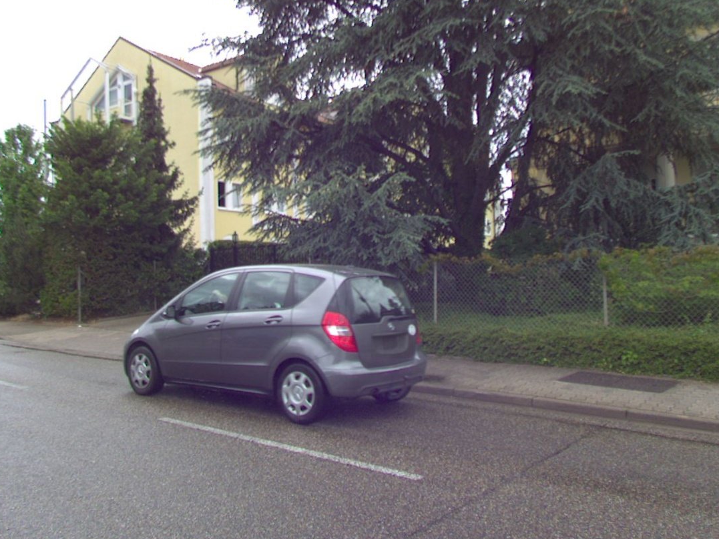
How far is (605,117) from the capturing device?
1118 centimetres

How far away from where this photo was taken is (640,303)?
10.0m

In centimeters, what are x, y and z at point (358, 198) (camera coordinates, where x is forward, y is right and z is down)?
(1262, -3, -131)

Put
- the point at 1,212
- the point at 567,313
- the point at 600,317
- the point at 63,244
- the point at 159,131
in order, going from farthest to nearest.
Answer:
the point at 1,212, the point at 159,131, the point at 63,244, the point at 567,313, the point at 600,317

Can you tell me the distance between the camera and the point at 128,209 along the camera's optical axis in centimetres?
1846

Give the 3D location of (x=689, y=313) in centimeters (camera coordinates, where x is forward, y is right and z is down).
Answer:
(999, 469, 60)

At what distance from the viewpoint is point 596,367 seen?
952 centimetres

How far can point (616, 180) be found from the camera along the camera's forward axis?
12467mm

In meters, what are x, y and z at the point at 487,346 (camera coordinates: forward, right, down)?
(6.90, 1.28, 0.76)

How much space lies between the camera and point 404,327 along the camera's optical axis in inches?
238

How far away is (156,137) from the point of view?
71.4 ft

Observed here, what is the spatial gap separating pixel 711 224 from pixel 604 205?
1690mm

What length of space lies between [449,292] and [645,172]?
1008 centimetres

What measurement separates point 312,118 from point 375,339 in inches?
311

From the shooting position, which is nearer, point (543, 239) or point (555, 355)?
point (555, 355)

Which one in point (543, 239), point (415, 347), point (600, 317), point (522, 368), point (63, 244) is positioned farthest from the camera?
point (63, 244)

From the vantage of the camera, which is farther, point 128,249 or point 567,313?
point 128,249

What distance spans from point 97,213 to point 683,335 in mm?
15001

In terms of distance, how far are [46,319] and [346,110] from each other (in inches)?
480

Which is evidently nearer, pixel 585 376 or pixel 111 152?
pixel 585 376

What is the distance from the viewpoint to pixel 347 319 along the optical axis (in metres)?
6.29

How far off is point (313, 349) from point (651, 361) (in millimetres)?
5055

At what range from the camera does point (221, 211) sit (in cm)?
3447
